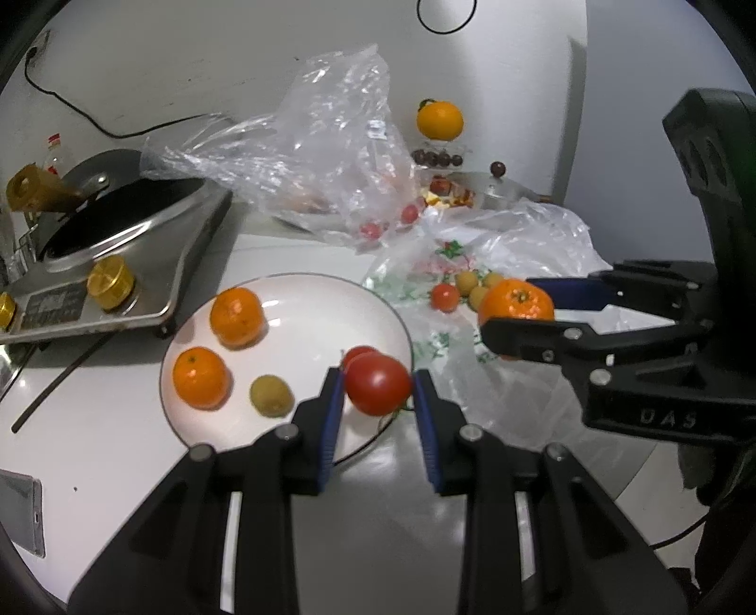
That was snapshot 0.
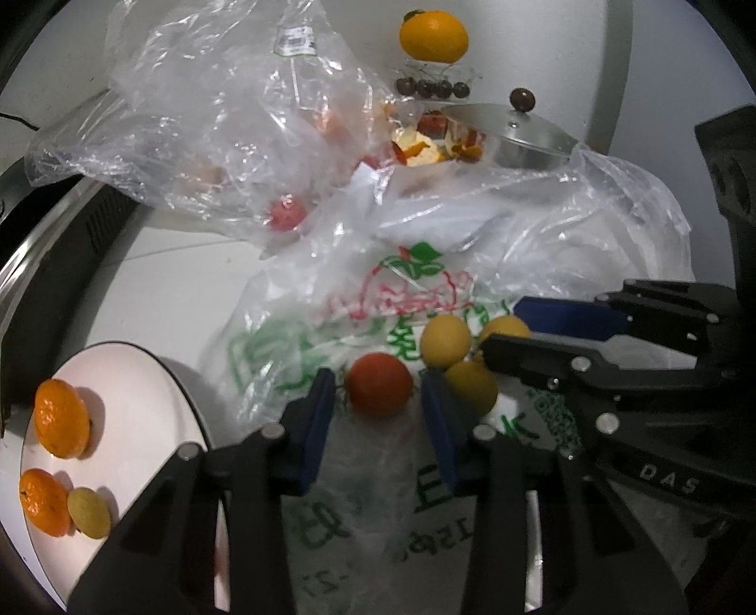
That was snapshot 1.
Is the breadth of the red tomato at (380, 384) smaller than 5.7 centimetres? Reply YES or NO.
YES
